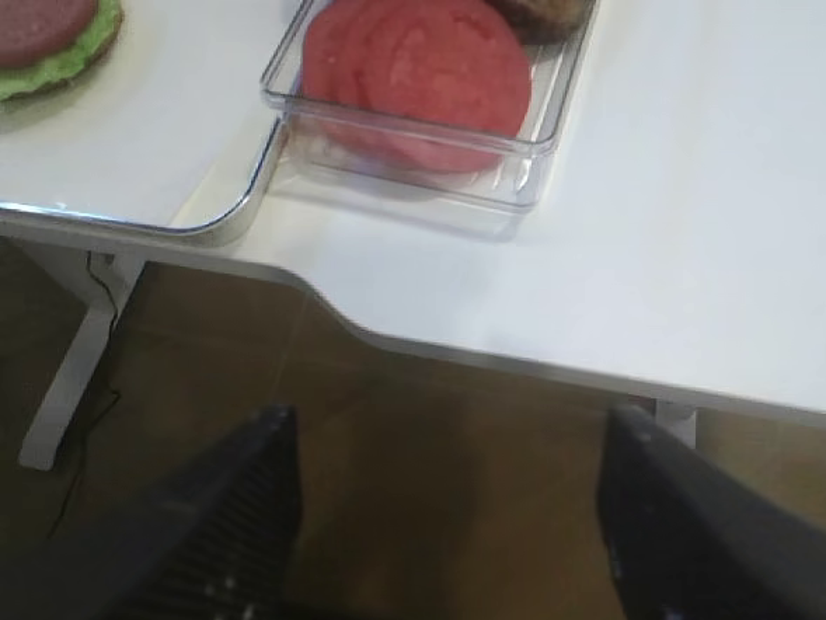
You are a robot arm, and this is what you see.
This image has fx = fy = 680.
Distance from the fingertips to the hamburger at 51,38: 13 in.
